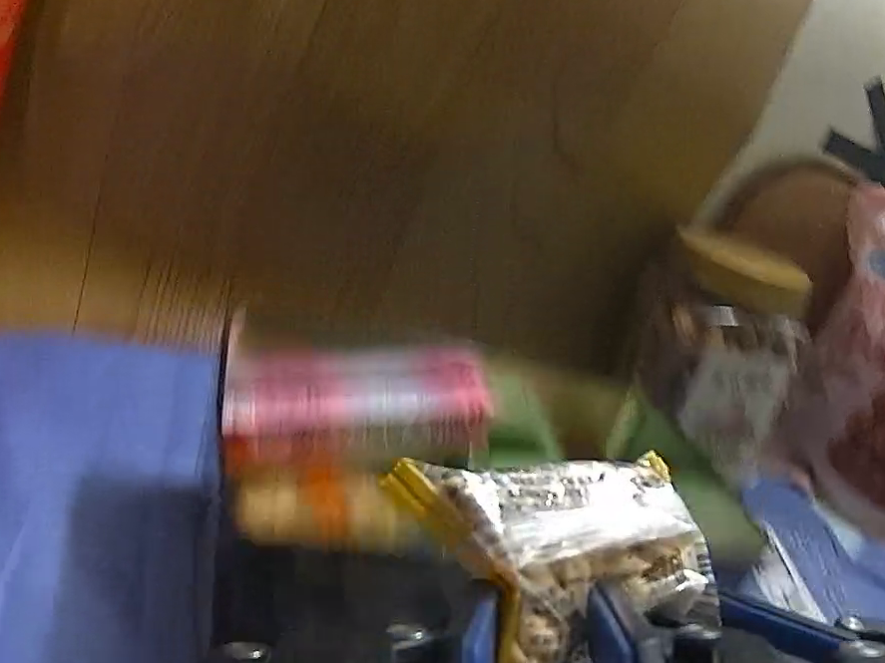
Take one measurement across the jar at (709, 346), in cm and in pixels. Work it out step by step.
Actual span ≈ 10.1 cm
Endpoints: (644, 316), (792, 385)
Span in the image = √((792 - 644)² + (385 - 316)²) = 163 px
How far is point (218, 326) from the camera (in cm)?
39.9
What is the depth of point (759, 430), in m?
0.456
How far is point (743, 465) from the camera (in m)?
0.466
